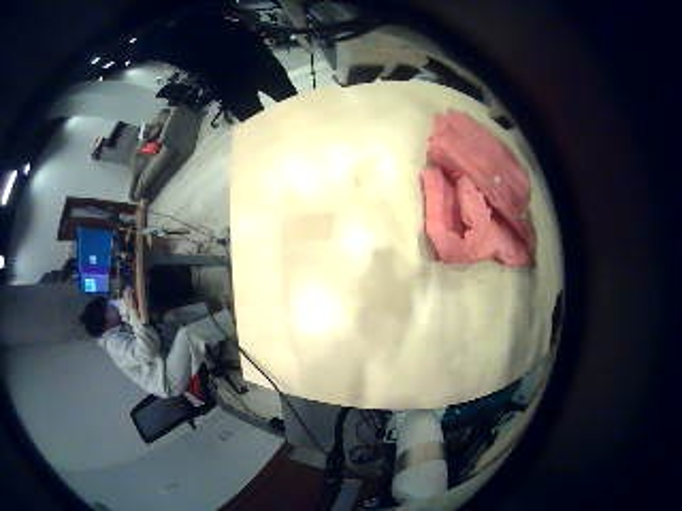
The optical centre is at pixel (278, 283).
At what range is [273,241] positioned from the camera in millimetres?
320

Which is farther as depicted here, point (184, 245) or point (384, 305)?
point (184, 245)

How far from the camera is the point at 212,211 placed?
161.1cm

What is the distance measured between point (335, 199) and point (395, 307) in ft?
0.681

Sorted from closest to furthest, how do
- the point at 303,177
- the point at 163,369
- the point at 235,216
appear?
the point at 303,177 → the point at 235,216 → the point at 163,369

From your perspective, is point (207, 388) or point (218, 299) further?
point (218, 299)

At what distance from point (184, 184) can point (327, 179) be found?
2.685 metres

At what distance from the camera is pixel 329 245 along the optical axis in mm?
264

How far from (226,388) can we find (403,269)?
203.9 cm

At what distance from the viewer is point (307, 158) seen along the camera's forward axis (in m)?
0.270

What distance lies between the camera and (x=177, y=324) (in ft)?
3.470

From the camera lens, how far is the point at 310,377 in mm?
291

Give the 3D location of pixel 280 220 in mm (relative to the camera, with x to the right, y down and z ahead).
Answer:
(3, -128, 310)

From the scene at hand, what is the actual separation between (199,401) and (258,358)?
1229 millimetres

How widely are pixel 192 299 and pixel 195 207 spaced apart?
3.863ft

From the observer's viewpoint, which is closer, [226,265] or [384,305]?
[384,305]

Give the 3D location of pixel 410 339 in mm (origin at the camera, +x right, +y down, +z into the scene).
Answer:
(209, 90, 200)

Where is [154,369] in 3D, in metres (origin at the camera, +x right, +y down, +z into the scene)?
(-0.826, 0.576, 0.806)

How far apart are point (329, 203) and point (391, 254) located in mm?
136

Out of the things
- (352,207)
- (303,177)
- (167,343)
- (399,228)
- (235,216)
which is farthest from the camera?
(167,343)

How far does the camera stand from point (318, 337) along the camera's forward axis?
0.281 meters

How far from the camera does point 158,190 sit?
253.3cm

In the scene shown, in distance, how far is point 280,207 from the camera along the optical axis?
0.308m
